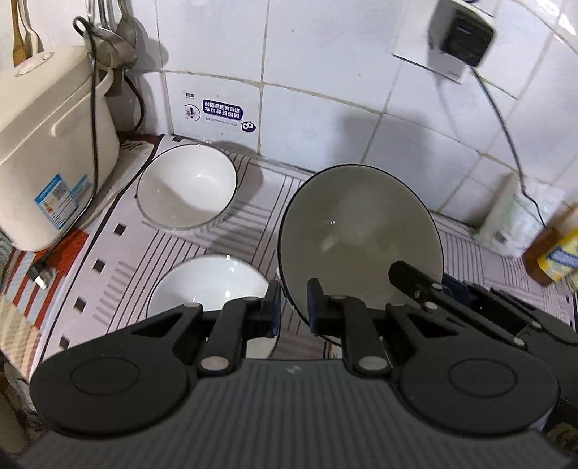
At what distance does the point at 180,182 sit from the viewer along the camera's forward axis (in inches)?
12.42

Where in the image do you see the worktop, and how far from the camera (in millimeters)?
[481,263], 333 millimeters

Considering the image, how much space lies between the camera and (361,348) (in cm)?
6.8

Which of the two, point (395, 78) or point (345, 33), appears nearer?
point (345, 33)

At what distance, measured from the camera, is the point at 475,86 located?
0.701 feet

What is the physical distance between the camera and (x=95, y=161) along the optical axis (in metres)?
0.25

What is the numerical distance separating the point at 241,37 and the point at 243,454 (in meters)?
0.33

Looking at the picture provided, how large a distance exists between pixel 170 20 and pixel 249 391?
1.194ft

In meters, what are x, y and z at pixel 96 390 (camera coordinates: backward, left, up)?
(-0.041, 0.045, -0.038)

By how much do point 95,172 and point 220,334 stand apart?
292mm

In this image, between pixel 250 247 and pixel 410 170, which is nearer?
pixel 250 247

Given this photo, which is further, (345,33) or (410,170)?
(410,170)

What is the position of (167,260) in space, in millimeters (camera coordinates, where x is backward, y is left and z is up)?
(-286, 143, -41)

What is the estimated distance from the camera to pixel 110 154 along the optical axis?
31.5 cm

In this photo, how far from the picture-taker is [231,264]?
0.779ft

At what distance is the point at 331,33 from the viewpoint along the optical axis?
0.22 meters

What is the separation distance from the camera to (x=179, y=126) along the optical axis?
0.38 m

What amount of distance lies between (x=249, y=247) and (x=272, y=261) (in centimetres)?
3.2
